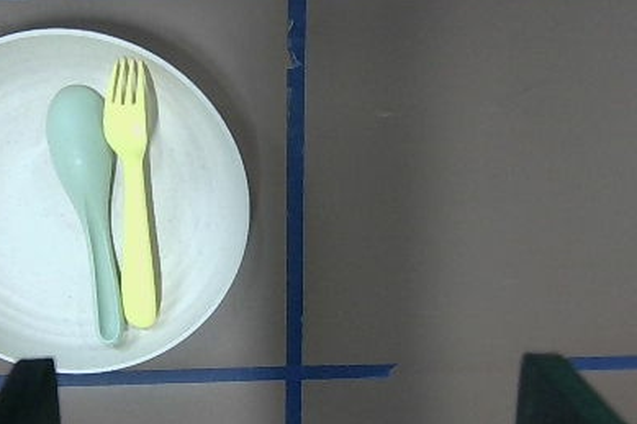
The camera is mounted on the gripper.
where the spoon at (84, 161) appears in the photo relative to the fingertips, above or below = Above.
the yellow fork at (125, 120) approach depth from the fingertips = 26.1 centimetres.
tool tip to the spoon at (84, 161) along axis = 26.7 centimetres.
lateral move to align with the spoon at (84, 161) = Left by 9.9 centimetres.
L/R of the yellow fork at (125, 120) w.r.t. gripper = Left.
